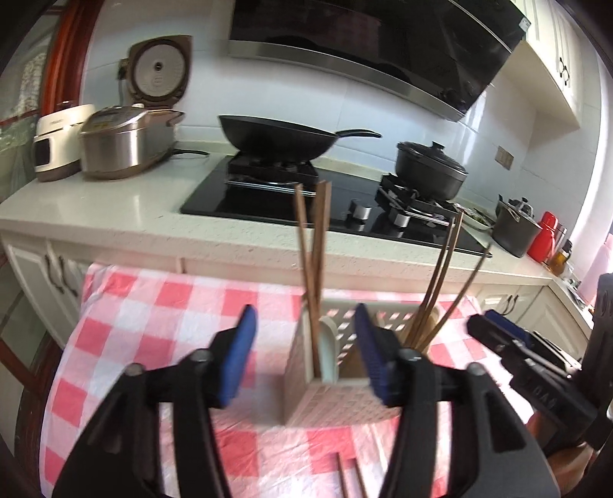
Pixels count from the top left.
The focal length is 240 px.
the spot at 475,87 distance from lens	53.8 cm.
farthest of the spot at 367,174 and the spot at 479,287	The spot at 367,174.
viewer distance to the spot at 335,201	55.5 cm.
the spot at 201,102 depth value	67.3 cm.
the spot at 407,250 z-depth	43.7 cm.
